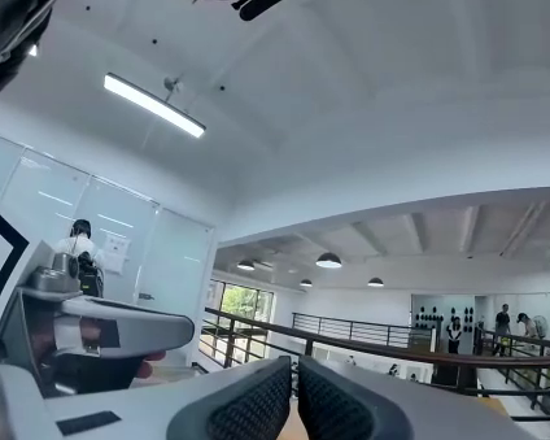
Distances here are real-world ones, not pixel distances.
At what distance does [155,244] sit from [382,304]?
287.61 inches

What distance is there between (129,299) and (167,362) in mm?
1143

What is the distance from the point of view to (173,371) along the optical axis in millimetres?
2128

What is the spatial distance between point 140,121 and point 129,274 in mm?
2383

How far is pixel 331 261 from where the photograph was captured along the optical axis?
3588 millimetres

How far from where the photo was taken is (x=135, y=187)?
2710mm

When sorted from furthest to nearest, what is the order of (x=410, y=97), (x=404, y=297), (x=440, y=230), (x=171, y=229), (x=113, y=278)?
(x=404, y=297) → (x=440, y=230) → (x=171, y=229) → (x=113, y=278) → (x=410, y=97)

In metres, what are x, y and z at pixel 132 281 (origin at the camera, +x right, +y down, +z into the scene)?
(-2.045, 0.772, 2.399)

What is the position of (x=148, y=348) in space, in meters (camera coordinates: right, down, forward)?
(-0.114, 0.105, 0.132)

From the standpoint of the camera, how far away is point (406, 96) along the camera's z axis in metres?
1.926

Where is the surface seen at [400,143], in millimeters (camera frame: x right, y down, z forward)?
(1229, -825, 1755)

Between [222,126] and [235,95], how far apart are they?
1.789ft

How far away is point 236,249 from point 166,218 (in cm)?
407.1

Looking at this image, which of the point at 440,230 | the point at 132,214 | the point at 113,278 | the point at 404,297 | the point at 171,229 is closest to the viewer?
the point at 113,278

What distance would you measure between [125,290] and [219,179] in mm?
2429

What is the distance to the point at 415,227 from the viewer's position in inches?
173.34

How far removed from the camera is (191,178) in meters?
3.342

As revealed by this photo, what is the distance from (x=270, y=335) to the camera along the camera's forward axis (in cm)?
746.1

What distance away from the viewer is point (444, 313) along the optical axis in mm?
5168

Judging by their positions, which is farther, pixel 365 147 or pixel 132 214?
pixel 132 214

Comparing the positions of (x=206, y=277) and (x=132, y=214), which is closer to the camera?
(x=132, y=214)

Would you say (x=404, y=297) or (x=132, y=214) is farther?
(x=404, y=297)

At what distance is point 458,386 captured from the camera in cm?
63.3
